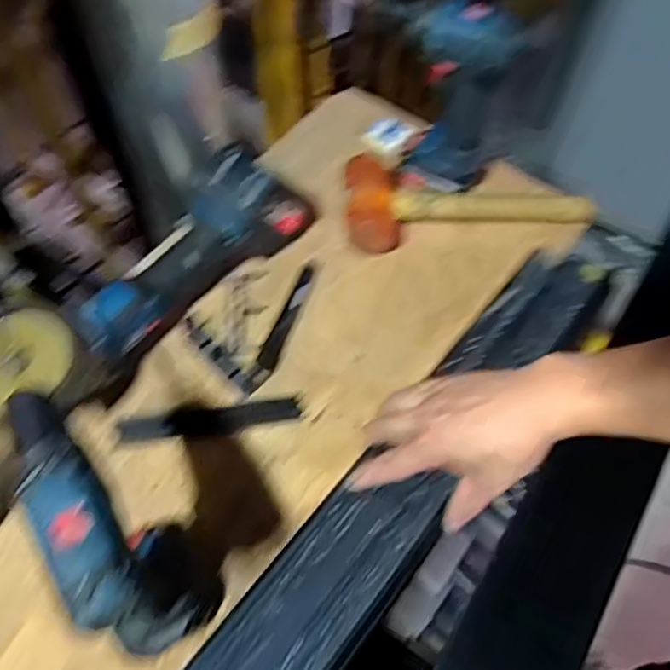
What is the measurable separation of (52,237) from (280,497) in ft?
3.75

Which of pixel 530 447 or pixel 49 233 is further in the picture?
pixel 49 233

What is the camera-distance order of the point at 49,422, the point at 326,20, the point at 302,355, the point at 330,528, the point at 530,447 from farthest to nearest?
1. the point at 326,20
2. the point at 302,355
3. the point at 330,528
4. the point at 530,447
5. the point at 49,422

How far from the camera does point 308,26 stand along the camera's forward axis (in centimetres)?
104.0

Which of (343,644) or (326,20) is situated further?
(326,20)

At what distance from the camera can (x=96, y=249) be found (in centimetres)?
148.2

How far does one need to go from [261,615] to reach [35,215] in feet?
4.10

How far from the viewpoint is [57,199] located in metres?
1.46

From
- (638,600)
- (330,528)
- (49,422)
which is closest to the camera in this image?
(49,422)

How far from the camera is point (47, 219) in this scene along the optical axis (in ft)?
4.81

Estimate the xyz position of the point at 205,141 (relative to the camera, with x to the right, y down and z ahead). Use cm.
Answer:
(-14.2, -21.1, 69.9)

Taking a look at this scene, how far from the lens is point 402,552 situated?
498 millimetres

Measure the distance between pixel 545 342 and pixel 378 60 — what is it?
3.969ft

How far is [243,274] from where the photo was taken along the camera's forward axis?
69.5 centimetres

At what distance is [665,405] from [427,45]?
41.3cm

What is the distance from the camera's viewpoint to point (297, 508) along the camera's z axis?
0.57 meters

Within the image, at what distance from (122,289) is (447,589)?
63.7 cm

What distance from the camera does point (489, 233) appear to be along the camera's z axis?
2.404 ft

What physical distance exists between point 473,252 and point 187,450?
1.239ft

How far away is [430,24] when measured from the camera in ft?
2.02

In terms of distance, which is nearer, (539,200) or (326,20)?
(539,200)

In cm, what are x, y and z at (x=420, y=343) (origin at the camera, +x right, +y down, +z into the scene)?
(9.0, 0.9, 67.6)

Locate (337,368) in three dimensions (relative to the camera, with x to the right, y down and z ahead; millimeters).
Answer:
(3, 34, 644)
